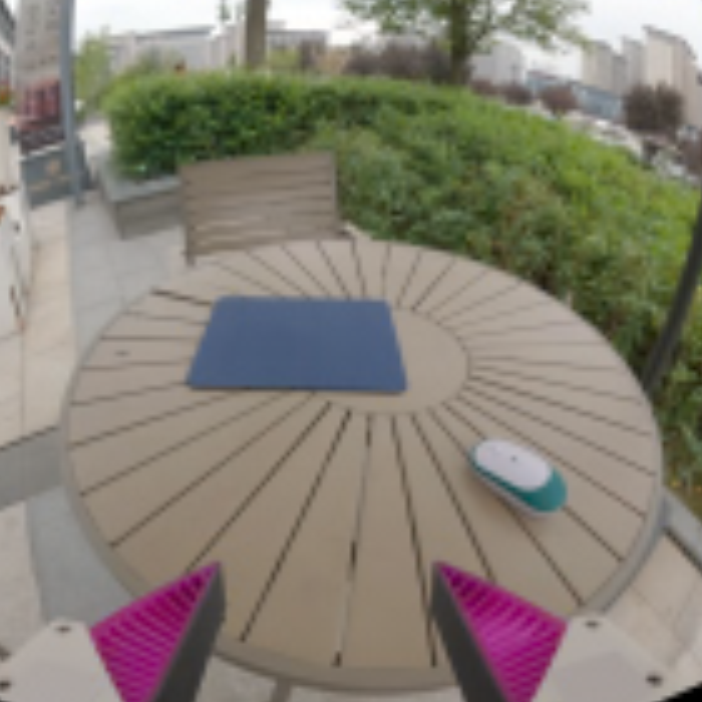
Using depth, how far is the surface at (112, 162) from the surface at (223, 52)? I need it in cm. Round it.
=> ~190 cm
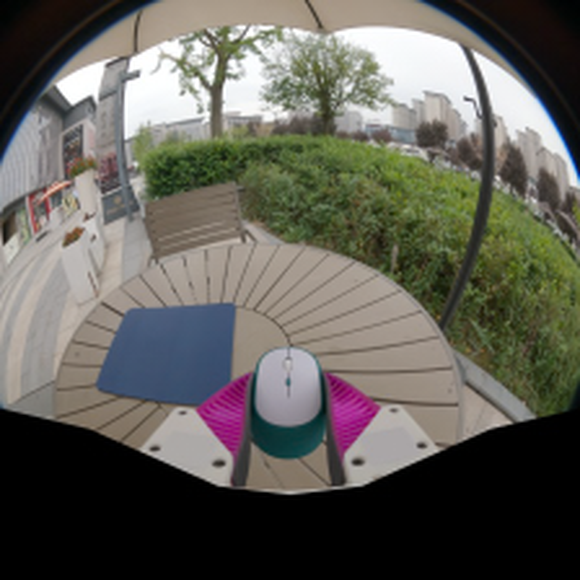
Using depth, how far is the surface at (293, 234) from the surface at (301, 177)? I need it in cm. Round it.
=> ~74 cm
